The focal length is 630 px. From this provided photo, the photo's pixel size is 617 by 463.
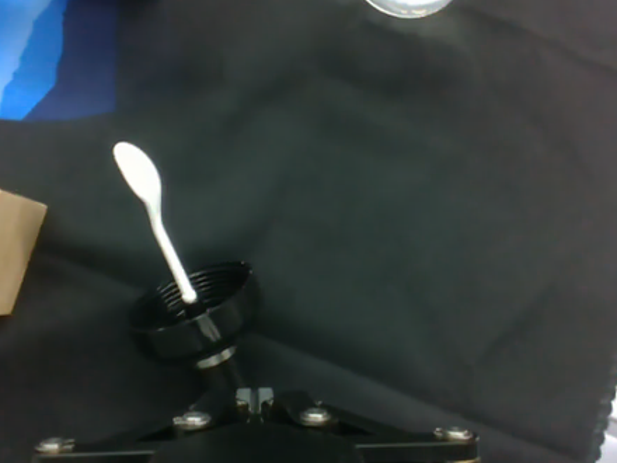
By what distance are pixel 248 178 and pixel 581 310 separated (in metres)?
0.190

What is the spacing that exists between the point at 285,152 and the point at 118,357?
14.1 cm

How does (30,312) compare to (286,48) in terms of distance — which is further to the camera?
(286,48)

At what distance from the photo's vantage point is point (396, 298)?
13.47 inches

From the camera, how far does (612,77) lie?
0.360m

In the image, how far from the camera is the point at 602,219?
353 mm

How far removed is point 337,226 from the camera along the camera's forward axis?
343 mm

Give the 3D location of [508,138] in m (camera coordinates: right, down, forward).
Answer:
(0.108, -0.051, 0.354)

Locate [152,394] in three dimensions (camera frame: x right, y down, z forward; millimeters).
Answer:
(-82, 86, 329)

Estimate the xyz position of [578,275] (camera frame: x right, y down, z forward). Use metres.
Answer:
(0.143, 0.023, 0.350)

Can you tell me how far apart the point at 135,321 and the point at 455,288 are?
0.551ft

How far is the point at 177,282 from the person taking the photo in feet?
0.969

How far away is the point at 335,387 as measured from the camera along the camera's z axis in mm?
336

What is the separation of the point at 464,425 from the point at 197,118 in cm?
21.6

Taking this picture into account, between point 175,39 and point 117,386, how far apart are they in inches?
7.46

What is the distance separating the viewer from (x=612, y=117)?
1.176 ft

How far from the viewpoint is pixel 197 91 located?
34.3 centimetres

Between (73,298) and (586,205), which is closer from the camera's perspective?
(73,298)

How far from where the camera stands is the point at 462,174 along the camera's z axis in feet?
1.149

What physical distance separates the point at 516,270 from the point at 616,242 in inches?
2.20
